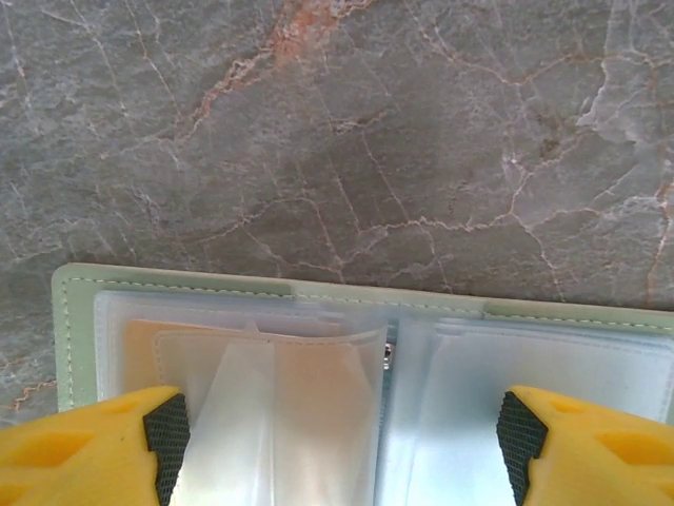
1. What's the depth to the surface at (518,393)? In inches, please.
3.3 inches
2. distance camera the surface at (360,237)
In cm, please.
9.4 centimeters
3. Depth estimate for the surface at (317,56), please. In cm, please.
8.6 centimeters
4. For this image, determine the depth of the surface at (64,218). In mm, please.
97 millimeters
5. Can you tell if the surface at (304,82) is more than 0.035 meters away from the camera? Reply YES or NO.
YES
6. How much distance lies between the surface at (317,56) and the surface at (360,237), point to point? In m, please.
0.040 meters
